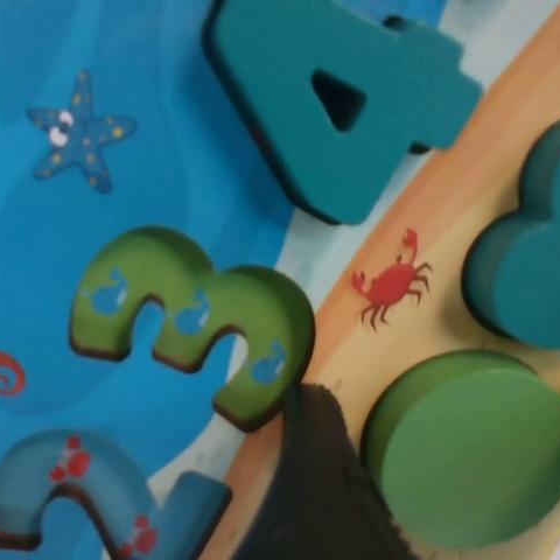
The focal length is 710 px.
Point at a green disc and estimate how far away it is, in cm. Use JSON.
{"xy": [476, 448], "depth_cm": 12.1}
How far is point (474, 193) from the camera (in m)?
0.115
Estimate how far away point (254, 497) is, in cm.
12.9
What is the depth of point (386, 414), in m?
0.122
